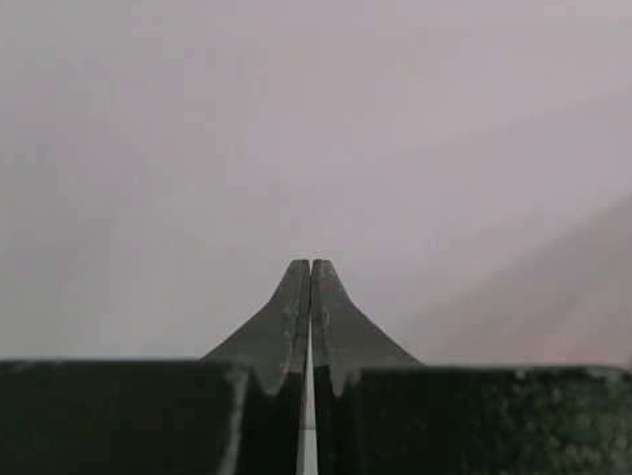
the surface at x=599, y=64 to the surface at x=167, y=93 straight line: 18.4 inches
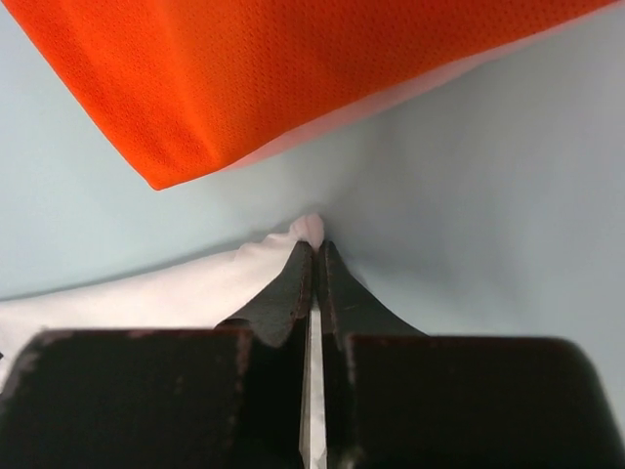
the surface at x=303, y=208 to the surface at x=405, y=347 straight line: 4.9 inches
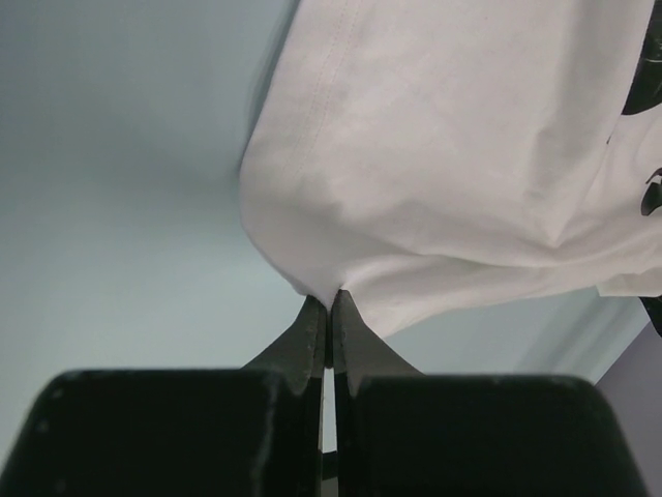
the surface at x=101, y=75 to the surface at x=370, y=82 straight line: 3.8 inches
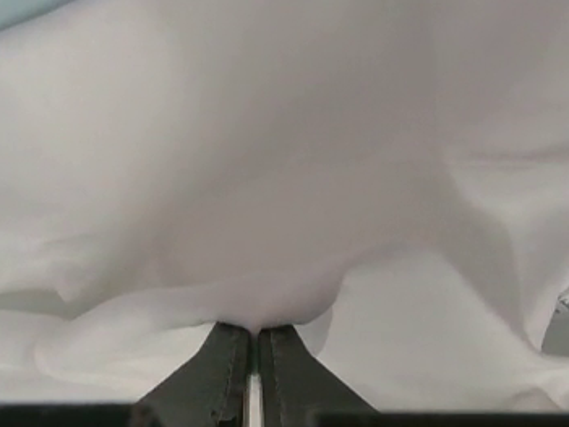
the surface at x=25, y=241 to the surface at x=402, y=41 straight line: 8.0 inches
